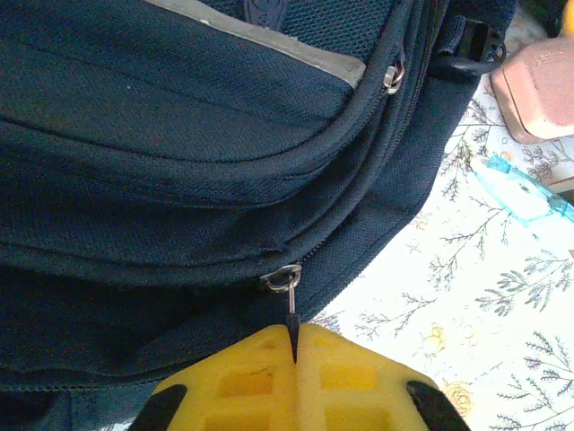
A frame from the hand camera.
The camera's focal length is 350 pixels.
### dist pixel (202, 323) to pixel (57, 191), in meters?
Approx. 0.048 m.

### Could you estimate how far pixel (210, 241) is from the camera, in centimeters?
Approx. 8.5 cm.

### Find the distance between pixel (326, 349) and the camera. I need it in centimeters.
Approx. 7.7 cm.

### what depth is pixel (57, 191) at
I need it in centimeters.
Approx. 7.5 cm.

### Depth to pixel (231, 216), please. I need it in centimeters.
Approx. 8.9 cm.

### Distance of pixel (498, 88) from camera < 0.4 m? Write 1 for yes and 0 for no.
1

